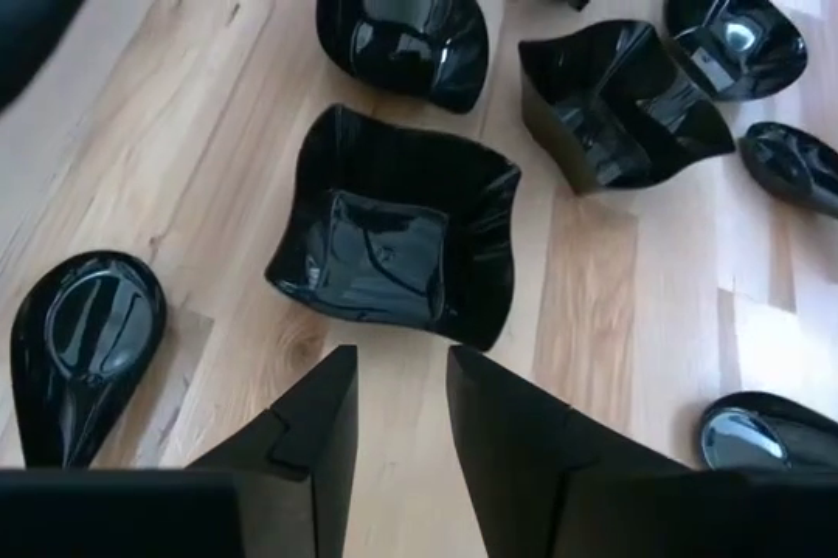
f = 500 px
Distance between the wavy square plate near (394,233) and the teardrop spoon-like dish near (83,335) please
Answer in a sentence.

Measured in 3D, the distance from the wavy square plate to the teardrop spoon-like dish is 13.0 cm.

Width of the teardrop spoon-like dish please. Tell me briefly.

The teardrop spoon-like dish has a width of 4.7 cm.

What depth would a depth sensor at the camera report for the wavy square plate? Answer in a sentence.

The camera is separated from the wavy square plate by 22.4 cm.

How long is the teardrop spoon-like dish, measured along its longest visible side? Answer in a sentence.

Tip to tip, the teardrop spoon-like dish measures about 7.7 cm.

